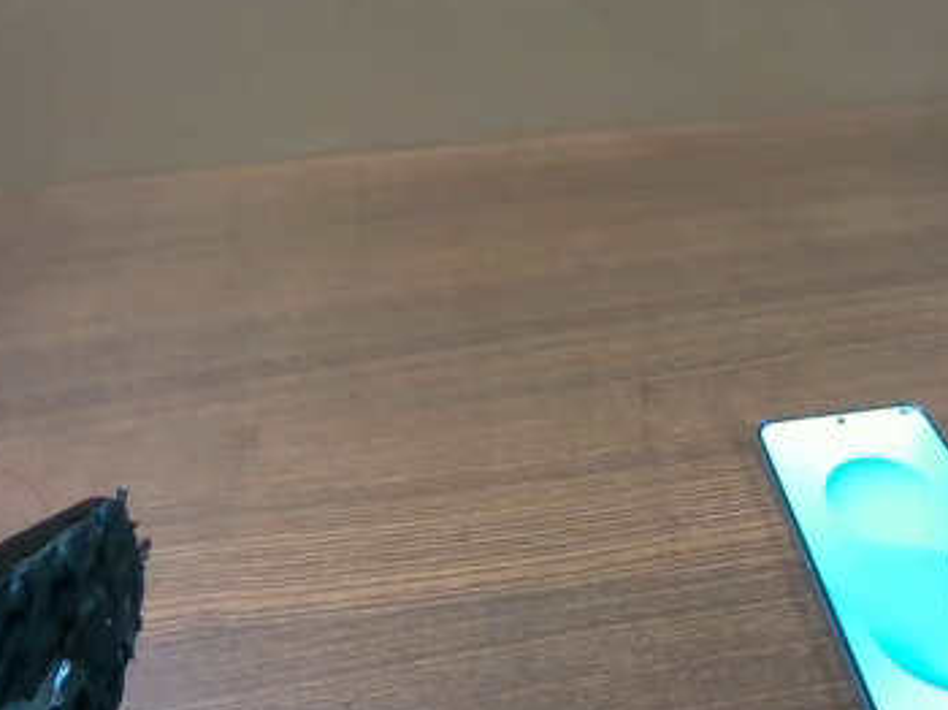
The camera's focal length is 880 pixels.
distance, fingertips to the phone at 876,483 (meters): 0.25
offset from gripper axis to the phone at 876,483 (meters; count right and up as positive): 0.11, -0.15
